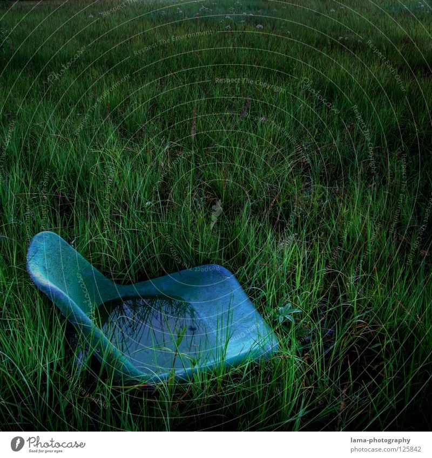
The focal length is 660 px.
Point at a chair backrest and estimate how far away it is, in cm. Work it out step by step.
Location: (67, 277)
Edges: (32, 238), (94, 310)
Apparent span = sqrt((94 - 32)**2 + (310 - 238)**2) = 95 px
Actual span ~ 25.0 cm
Distance = focal length * actual span / apparent span = 660 * 25.0 / 95 = 173.7 cm
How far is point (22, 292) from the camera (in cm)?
176.8
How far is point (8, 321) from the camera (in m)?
1.691
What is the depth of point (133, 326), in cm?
175.1
